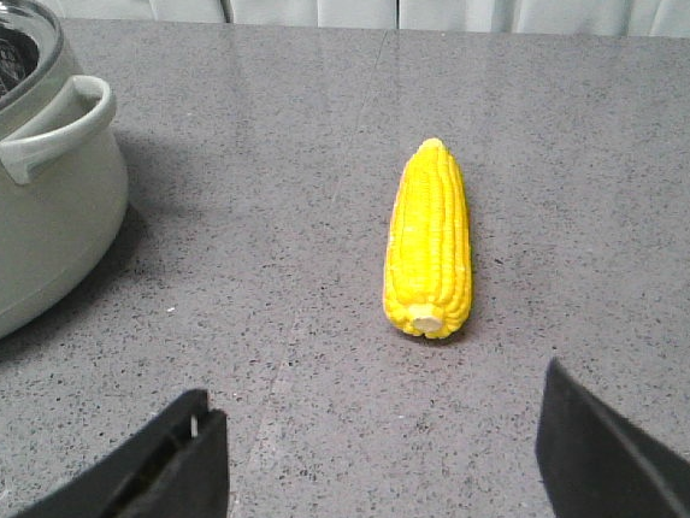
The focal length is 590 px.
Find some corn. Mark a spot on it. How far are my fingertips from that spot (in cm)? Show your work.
Where the fingertips would meet: pixel (382, 428), depth ≈ 11.7 cm
Corn: pixel (428, 276), depth ≈ 32.7 cm
Forward = object depth - fingertip depth = 32.7 - 11.7 = 21.0 cm
Right of the fingertips ≈ 3.1 cm
Down from the fingertips ≈ -2.6 cm
Total distance = sqrt(forward^2 + right^2 + down^2) = sqrt(21.0^2 + 3.1^2 + (-2.6)^2) = 21.4 cm
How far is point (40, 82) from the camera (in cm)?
31.1
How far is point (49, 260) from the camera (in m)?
0.337
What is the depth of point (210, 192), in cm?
46.3
